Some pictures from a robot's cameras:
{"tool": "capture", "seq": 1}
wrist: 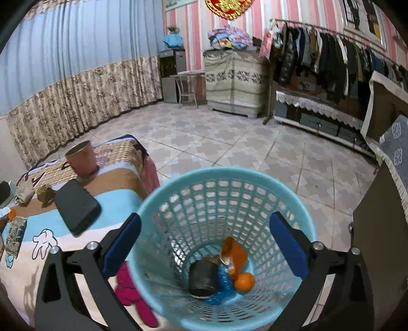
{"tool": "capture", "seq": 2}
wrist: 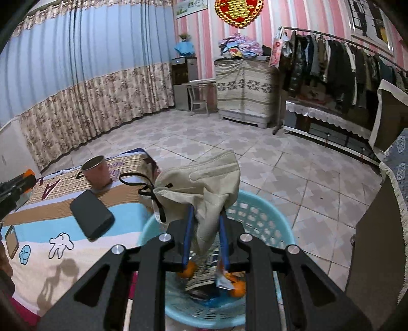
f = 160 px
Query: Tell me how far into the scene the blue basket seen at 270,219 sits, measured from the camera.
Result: 0.26 m
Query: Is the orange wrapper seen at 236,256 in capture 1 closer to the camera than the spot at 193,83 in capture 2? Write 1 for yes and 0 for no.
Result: 1
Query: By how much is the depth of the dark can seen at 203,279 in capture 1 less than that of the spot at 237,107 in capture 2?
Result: 1.66 m
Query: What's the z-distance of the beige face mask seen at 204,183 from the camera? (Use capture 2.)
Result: 0.13 m
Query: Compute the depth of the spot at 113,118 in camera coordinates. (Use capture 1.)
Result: 2.27 m
